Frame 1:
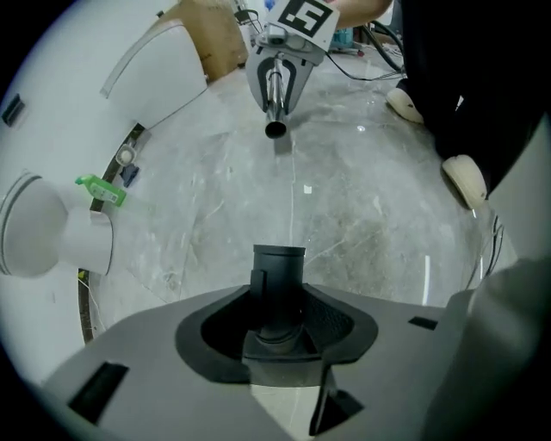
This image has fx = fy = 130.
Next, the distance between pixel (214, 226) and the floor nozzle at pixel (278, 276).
157 millimeters

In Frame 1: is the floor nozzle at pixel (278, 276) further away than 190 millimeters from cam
No

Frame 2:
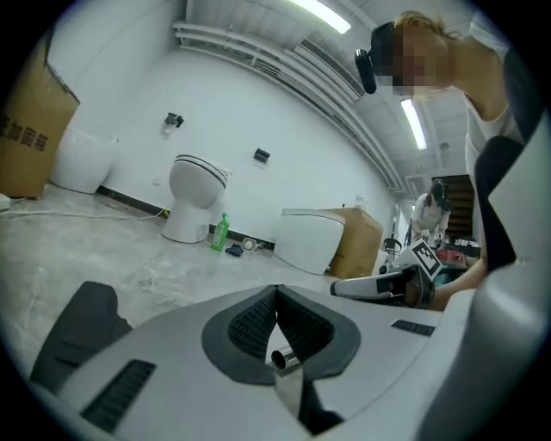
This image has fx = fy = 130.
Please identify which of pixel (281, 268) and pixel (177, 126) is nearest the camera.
Pixel (281, 268)

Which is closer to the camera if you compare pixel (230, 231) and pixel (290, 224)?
Pixel (290, 224)

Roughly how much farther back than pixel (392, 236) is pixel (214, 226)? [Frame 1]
67 millimeters

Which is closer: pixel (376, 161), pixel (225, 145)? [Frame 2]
Pixel (225, 145)

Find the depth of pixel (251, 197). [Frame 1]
207 millimeters

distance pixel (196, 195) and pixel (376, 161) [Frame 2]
3801 millimeters

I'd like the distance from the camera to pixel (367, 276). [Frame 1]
137 millimeters

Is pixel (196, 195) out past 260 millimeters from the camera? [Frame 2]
Yes

